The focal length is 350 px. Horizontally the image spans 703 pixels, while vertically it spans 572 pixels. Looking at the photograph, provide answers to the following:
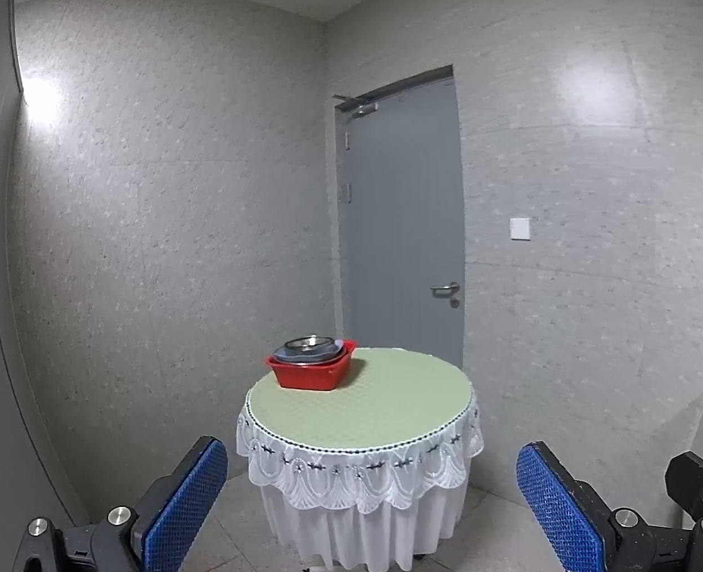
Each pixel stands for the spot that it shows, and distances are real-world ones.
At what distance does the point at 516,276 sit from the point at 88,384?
1851 millimetres

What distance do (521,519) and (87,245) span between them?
7.259 feet

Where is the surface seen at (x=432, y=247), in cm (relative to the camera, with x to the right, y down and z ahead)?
(36.9, -18.3, 156.1)

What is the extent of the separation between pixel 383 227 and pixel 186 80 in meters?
1.278

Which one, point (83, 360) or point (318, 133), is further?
point (318, 133)

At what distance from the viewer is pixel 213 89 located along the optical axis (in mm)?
1405

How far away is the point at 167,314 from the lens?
1.405 m

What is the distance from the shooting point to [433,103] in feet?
4.691

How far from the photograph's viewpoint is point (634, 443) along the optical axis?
2.837 feet

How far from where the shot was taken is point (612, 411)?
94.7 centimetres

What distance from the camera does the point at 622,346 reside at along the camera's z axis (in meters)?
0.929

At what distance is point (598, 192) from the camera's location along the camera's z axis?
3.130ft

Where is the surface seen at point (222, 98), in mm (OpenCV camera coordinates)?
(-643, -951, 1447)

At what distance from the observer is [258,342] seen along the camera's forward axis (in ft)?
5.859

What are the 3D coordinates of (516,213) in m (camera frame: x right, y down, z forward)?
(0.630, -0.301, 1.214)

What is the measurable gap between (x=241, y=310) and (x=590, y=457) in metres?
1.752

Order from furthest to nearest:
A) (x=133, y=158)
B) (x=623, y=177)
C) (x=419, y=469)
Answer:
(x=133, y=158)
(x=623, y=177)
(x=419, y=469)

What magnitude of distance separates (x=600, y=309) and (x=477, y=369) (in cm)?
61.4

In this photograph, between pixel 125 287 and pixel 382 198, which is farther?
pixel 382 198

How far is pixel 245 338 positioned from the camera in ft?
5.658

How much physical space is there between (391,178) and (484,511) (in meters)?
1.661

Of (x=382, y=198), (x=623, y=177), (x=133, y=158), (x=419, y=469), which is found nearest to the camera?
(x=419, y=469)

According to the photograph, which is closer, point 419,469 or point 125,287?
point 419,469
